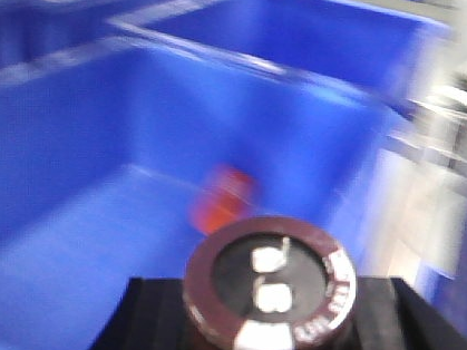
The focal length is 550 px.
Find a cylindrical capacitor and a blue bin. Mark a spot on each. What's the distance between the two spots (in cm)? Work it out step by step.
Cylindrical capacitor: at (271, 281), depth ≈ 9.1 cm
Blue bin: at (281, 30), depth ≈ 97.2 cm
Offset in the image plane ≈ 25.9 cm
Depth offset = 97.2 − 9.1 = 88.1 cm
Total distance = √(offset in the image plane² + depth offset²) = √(25.9² + 88.1²) = 91.8 cm
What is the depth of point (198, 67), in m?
0.589
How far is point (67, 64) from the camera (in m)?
0.531
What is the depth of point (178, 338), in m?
0.090
